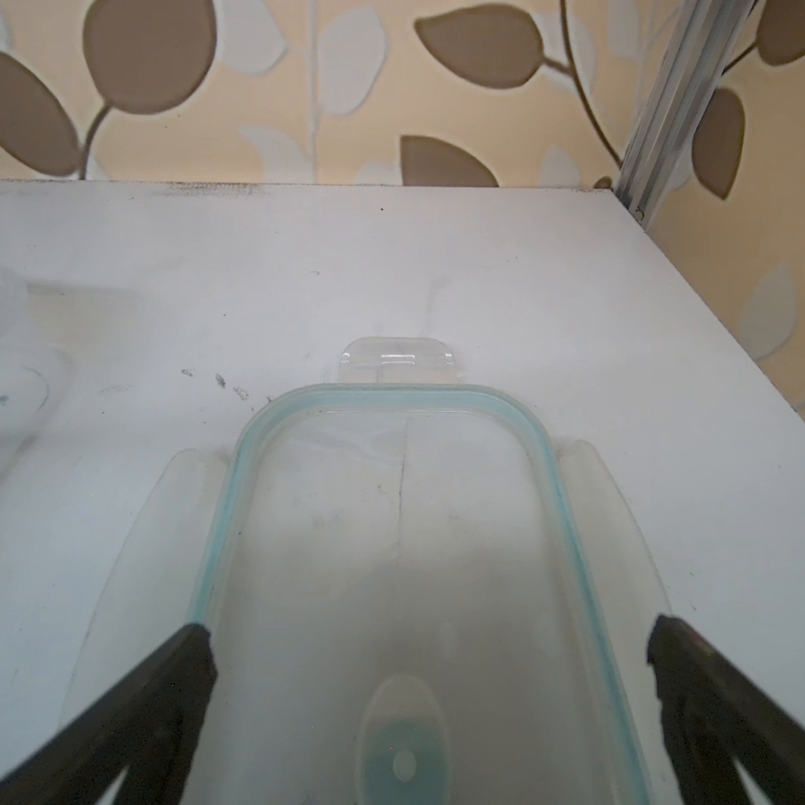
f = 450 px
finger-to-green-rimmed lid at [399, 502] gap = 0.115m.
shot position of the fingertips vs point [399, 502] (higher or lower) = Lower.
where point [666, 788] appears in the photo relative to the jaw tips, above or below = Below.
